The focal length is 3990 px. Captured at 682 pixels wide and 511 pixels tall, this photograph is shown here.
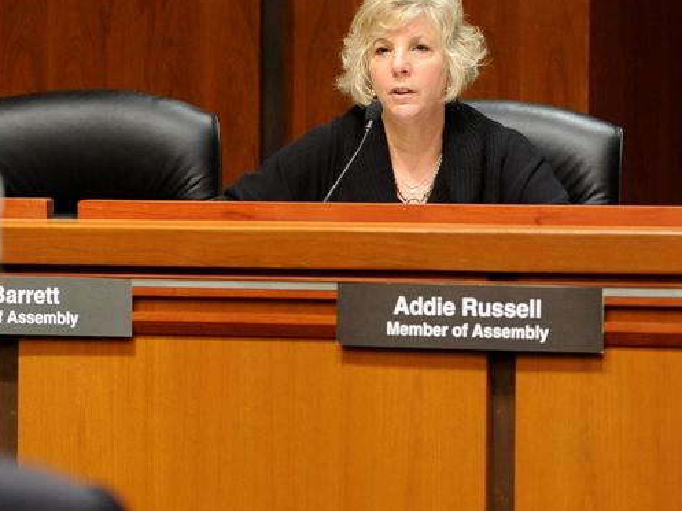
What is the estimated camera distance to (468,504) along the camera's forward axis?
5311mm

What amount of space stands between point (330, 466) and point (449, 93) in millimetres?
2867

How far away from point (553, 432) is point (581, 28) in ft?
19.9

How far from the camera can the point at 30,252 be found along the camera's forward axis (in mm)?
5684

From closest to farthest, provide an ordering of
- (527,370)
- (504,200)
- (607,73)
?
(527,370), (504,200), (607,73)

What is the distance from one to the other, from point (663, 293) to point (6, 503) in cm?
314

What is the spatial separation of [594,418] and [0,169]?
8.66ft

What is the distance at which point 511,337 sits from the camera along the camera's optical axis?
5.34m

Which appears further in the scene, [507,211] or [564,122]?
[564,122]

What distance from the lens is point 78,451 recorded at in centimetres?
557

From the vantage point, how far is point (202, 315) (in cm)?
555

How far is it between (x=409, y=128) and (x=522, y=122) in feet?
0.77

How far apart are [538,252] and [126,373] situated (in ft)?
2.03

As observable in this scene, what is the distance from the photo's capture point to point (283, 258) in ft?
18.2

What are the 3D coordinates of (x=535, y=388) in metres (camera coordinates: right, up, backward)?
(0.26, -0.18, -5.31)

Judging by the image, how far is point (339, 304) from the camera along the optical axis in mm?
5479

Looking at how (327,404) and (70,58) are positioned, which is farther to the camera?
(70,58)

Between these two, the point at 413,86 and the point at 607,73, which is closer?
the point at 413,86

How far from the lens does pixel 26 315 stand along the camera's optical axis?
5.64 meters

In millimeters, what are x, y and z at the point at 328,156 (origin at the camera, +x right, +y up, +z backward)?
(-25, 204, -8225)

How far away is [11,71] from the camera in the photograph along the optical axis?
12.1 m

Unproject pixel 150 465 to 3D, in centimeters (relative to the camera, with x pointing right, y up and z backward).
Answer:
(-26, -29, -552)

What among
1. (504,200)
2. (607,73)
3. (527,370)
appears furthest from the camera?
(607,73)
